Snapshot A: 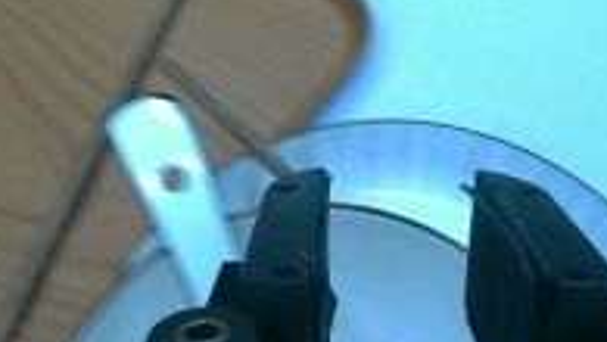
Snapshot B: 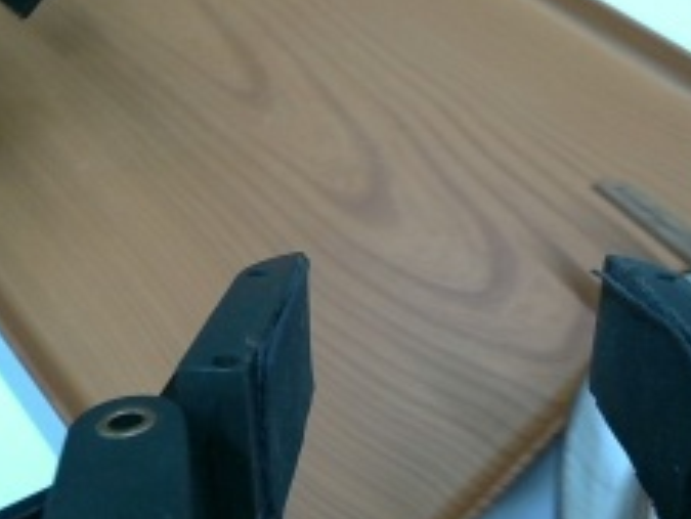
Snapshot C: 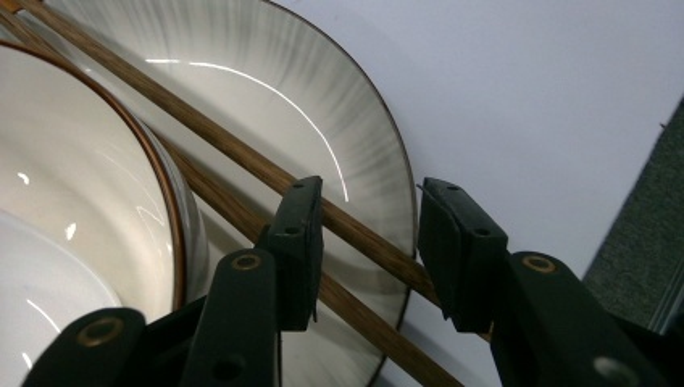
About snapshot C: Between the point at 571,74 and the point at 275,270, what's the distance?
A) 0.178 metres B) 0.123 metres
A
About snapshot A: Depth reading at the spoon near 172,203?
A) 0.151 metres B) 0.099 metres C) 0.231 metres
A
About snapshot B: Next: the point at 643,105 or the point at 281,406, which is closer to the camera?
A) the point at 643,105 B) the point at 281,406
B
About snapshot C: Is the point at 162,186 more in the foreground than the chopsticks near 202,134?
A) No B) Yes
B
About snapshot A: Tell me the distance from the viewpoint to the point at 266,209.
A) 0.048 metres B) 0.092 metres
B
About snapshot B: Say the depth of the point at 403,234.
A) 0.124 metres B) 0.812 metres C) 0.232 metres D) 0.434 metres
C
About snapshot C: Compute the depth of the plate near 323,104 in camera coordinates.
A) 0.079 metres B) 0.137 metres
B
